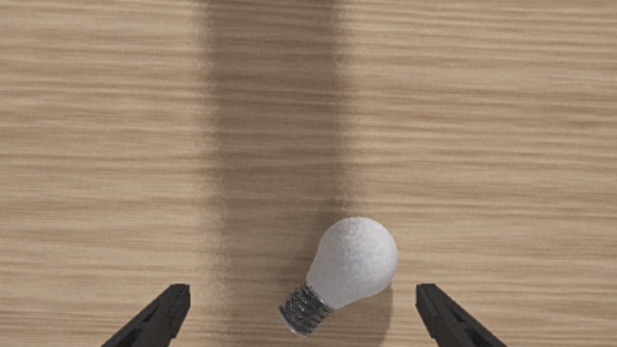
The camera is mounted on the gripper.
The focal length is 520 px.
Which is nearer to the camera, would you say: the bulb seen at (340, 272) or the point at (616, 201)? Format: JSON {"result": "bulb seen at (340, 272)"}
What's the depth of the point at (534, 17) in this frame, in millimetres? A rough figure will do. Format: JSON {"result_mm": 200}
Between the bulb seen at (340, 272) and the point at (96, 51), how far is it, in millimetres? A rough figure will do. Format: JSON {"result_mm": 125}
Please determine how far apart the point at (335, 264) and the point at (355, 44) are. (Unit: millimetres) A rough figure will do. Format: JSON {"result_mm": 84}
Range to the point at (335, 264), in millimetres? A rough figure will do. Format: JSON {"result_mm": 184}
